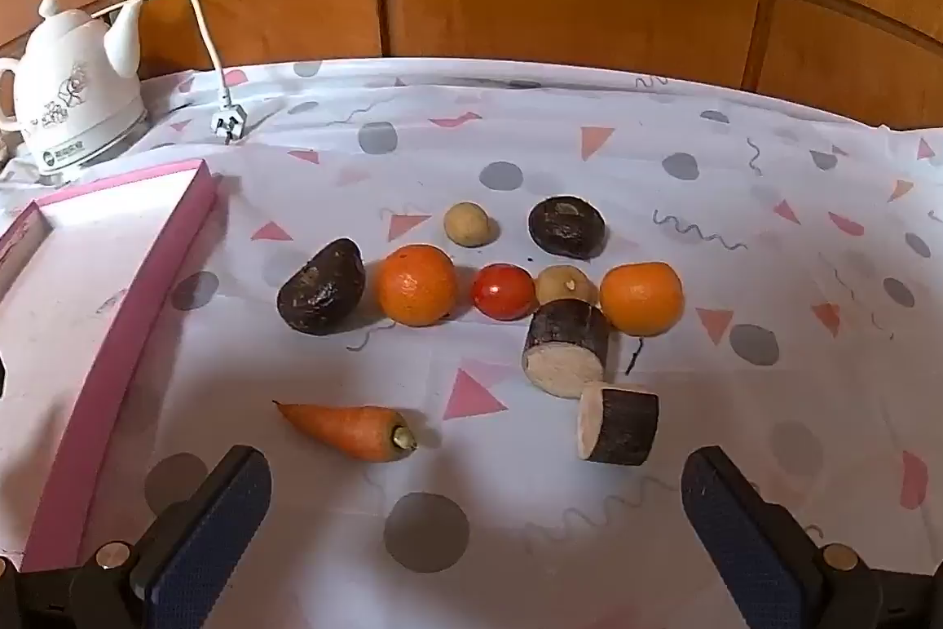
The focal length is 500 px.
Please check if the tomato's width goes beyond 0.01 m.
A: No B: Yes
B
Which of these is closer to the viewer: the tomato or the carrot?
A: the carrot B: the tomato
A
